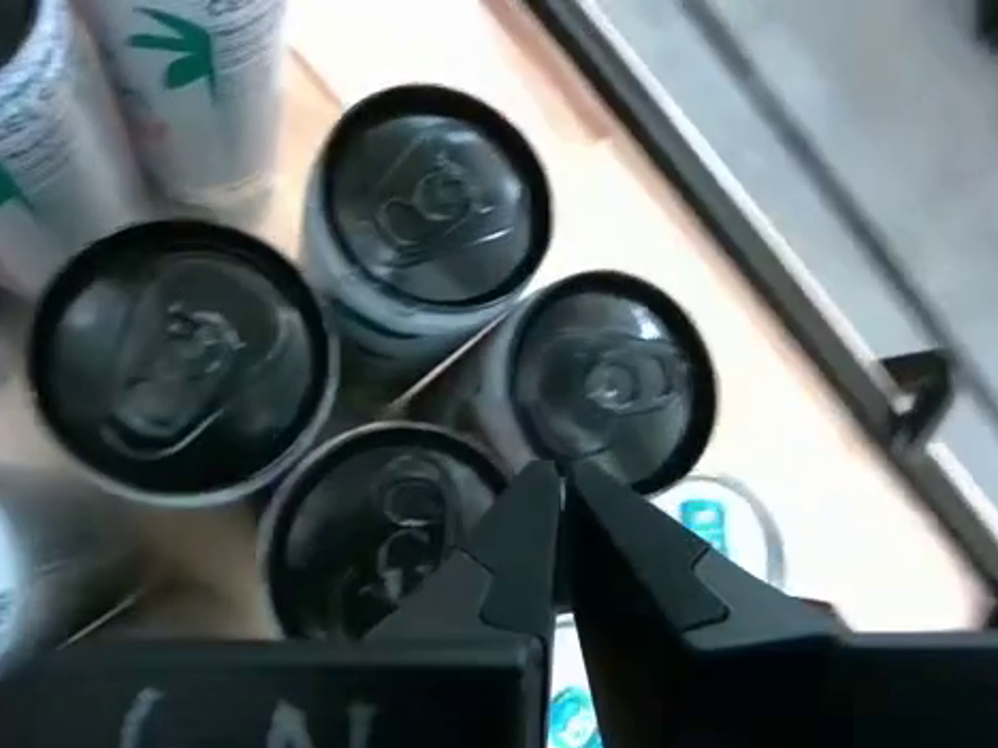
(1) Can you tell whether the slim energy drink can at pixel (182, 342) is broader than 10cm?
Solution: no
